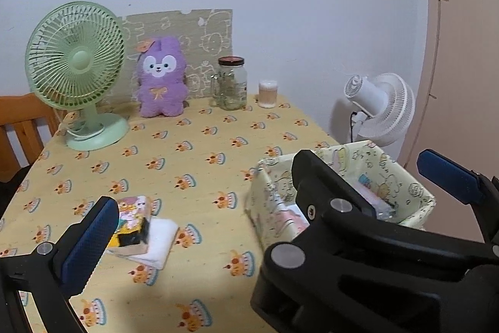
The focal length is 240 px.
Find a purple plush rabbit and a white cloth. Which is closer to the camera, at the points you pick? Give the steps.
Purple plush rabbit: at (162, 66), depth: about 59.6 cm
White cloth: at (162, 232), depth: about 27.2 cm
Depths: 27.2 < 59.6
Closer: white cloth
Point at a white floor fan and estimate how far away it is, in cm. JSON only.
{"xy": [386, 100], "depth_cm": 66.9}
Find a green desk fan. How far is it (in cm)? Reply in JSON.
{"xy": [74, 53], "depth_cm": 35.4}
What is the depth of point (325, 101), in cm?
85.1
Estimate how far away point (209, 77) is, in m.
0.73
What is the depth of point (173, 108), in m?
0.62
